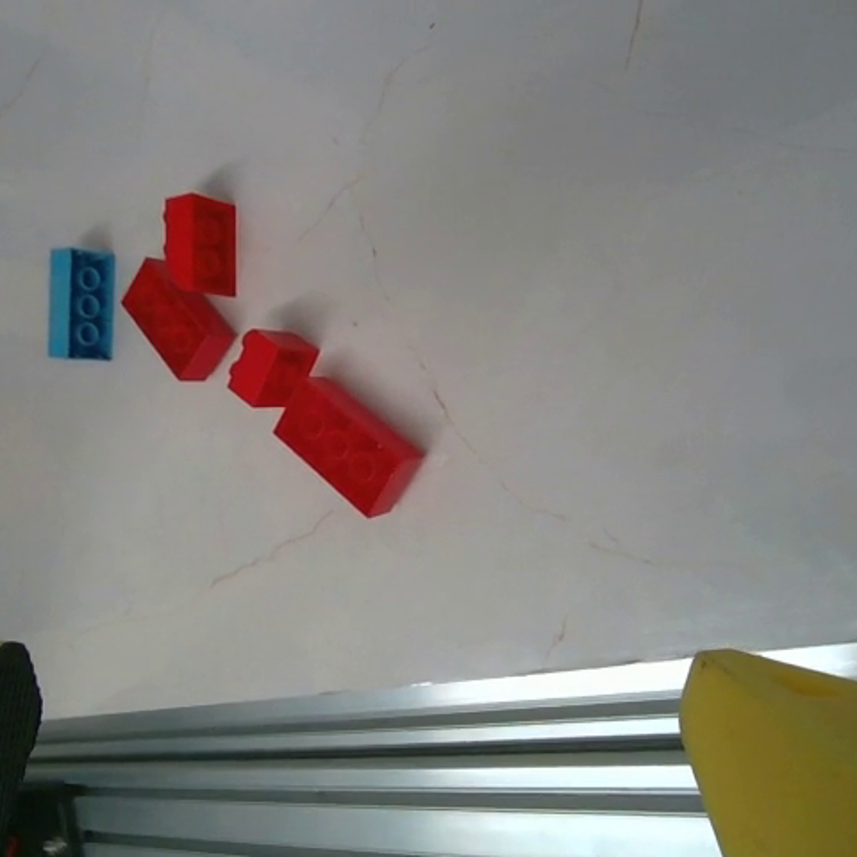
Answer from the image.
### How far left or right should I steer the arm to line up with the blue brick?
Left by 0.159 meters.

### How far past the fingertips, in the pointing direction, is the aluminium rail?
0.153 meters.

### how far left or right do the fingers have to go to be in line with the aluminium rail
Right by 0.009 meters.

